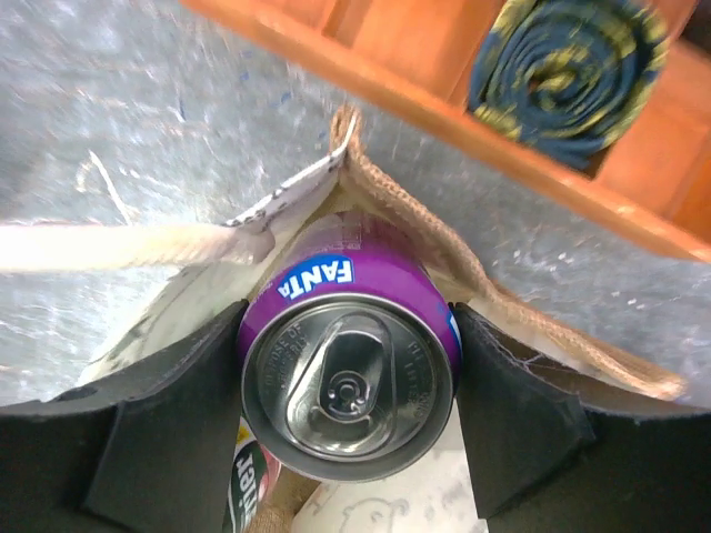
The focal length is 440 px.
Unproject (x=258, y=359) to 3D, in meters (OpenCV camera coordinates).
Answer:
(-0.025, 0.023, 0.111)

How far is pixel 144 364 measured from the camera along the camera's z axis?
0.301 ft

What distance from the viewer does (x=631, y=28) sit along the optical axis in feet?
0.71

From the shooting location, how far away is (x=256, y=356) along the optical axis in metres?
0.11

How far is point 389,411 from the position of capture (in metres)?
0.11

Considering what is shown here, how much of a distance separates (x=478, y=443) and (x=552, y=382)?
1.38 inches

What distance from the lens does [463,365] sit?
0.12 metres

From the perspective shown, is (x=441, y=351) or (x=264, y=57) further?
(x=264, y=57)

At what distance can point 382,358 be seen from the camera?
108mm

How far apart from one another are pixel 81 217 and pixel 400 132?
0.20 m

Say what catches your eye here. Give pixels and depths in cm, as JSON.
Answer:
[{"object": "purple Fanta can", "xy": [350, 378], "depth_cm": 10.9}, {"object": "rolled dark cloth", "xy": [572, 69], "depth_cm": 23.8}]

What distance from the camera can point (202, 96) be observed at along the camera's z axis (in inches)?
10.30

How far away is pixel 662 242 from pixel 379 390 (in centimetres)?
23.2

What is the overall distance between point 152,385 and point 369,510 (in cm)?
18.8

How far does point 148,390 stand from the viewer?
0.08 m

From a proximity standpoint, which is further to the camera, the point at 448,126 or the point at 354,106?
the point at 354,106

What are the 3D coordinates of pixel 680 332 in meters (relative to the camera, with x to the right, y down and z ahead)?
(0.227, 0.045, 0.300)
